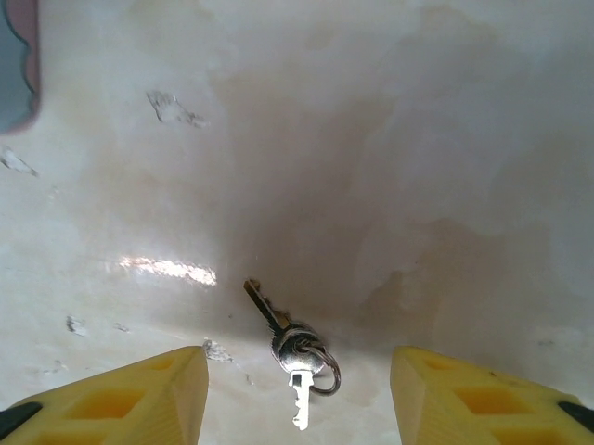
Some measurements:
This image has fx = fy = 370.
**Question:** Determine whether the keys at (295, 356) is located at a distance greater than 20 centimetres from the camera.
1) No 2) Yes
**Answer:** 1) No

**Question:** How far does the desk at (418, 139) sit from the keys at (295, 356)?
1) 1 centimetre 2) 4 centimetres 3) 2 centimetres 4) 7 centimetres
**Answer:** 4) 7 centimetres

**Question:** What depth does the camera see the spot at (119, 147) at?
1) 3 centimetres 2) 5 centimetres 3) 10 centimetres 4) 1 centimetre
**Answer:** 3) 10 centimetres

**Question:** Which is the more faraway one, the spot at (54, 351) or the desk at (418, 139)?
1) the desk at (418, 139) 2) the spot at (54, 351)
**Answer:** 2) the spot at (54, 351)

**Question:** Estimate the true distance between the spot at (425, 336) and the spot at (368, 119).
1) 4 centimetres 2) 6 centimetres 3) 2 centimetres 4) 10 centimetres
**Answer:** 2) 6 centimetres

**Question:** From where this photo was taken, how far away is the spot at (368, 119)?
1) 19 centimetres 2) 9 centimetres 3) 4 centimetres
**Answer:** 2) 9 centimetres

